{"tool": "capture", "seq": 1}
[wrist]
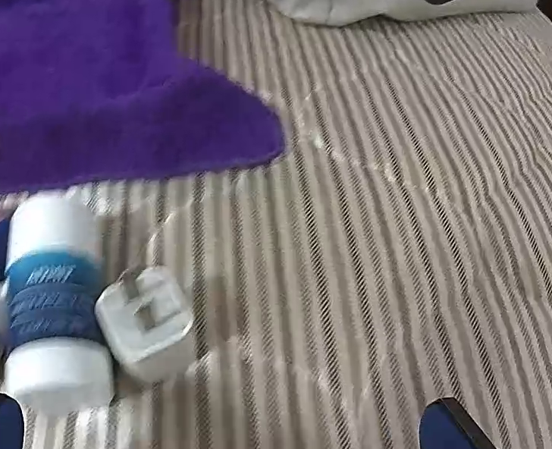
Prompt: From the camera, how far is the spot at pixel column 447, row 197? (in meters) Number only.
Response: 0.216

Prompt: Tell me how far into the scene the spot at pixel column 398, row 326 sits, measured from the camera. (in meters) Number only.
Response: 0.174

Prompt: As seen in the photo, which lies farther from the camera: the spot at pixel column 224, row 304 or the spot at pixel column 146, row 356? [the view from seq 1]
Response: spot at pixel column 224, row 304

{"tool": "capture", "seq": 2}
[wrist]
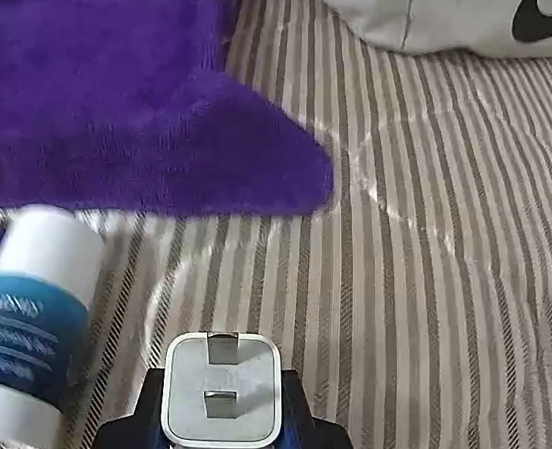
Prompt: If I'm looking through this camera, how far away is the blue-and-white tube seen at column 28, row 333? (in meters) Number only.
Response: 0.116

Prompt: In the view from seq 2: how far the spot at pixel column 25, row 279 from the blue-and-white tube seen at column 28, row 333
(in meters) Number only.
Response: 0.017

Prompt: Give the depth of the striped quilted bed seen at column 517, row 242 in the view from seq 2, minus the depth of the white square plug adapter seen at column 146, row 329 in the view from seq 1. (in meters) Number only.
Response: 0.044

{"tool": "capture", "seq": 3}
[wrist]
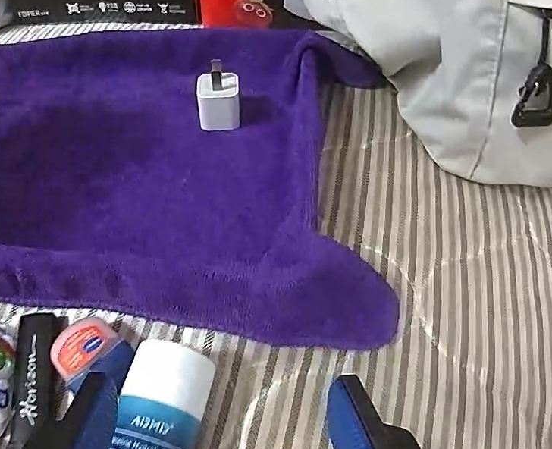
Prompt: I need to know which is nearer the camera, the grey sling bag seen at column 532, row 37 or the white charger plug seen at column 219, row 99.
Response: grey sling bag

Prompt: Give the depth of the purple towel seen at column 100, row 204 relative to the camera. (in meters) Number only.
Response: 0.261

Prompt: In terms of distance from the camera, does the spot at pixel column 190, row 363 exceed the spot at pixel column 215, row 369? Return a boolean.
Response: False

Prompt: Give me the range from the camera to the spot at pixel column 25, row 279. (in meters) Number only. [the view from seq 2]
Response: 0.124

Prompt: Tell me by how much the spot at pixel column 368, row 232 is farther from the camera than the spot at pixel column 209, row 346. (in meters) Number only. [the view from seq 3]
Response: 0.045

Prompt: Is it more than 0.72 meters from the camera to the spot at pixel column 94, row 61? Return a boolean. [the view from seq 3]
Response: False

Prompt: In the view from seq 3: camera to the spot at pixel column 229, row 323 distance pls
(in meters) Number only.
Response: 0.210

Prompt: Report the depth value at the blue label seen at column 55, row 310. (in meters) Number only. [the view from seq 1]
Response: 0.134

